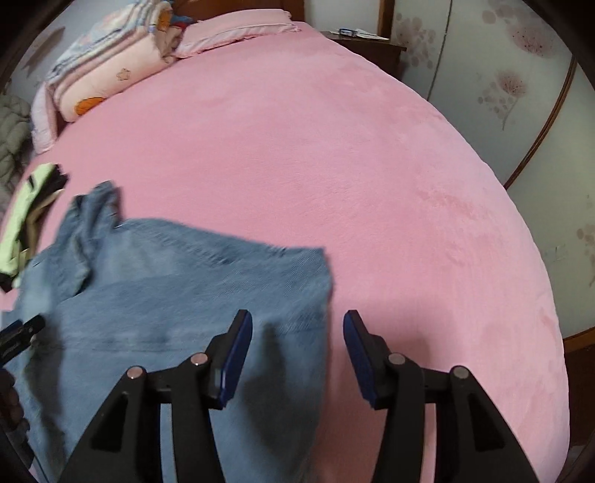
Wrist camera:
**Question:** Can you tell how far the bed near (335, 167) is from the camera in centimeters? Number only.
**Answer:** 23.4

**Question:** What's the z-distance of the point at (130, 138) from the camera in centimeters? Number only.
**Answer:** 32.4

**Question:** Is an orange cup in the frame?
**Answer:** No.

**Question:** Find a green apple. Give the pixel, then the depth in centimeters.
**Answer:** Not in view.

